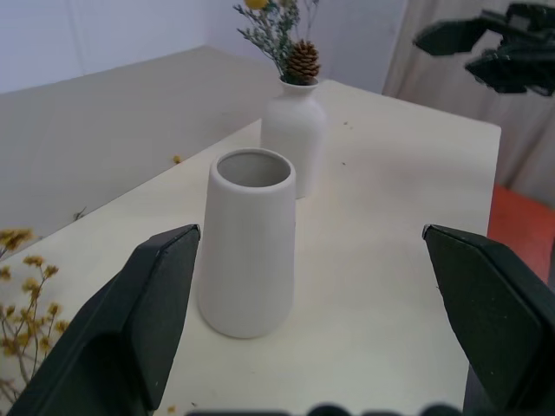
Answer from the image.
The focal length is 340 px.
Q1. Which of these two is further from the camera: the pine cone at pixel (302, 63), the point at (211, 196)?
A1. It would be the pine cone at pixel (302, 63).

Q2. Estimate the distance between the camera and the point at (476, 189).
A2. It's about 488 mm away.

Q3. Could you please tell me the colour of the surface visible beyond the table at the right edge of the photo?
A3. It is orange-red.

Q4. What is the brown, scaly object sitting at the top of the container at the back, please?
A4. A pine cone.

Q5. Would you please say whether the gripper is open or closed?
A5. It is open.

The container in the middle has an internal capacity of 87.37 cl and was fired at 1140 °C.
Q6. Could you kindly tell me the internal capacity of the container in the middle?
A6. 87.37 cl

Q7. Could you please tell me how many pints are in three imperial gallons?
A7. There are 24 pints in three imperial gallons.

